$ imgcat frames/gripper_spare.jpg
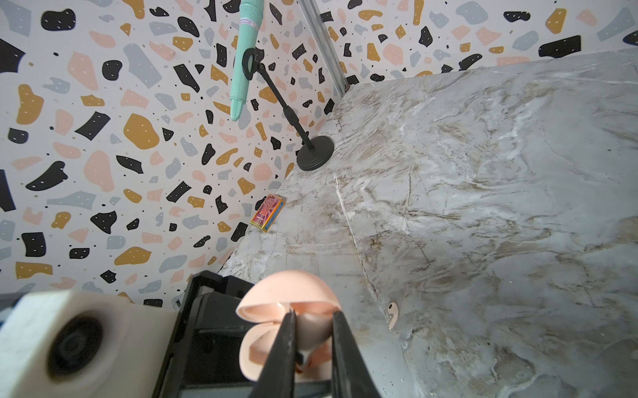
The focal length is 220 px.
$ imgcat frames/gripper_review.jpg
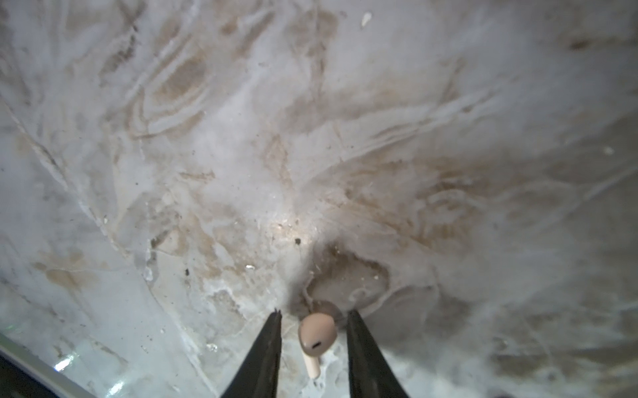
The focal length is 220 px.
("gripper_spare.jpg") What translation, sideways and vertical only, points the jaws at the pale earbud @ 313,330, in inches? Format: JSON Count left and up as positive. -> {"left_in": 0.0, "up_in": -0.2}
